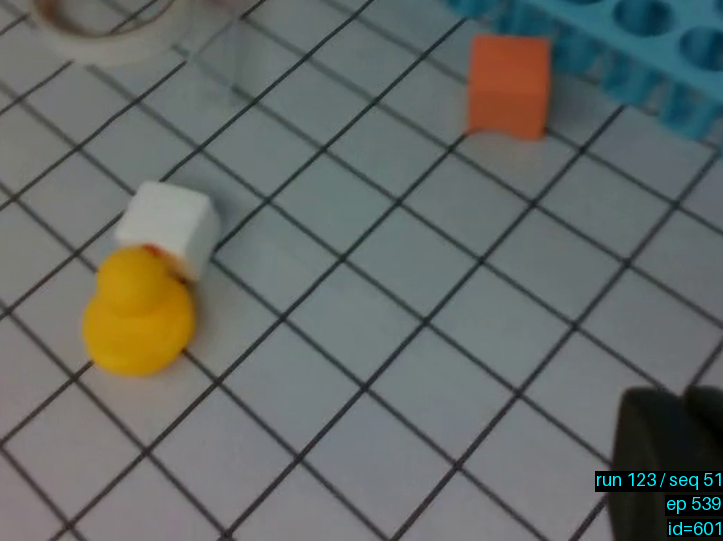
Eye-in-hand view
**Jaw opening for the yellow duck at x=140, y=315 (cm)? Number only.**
4.5

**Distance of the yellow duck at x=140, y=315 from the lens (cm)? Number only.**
35.6

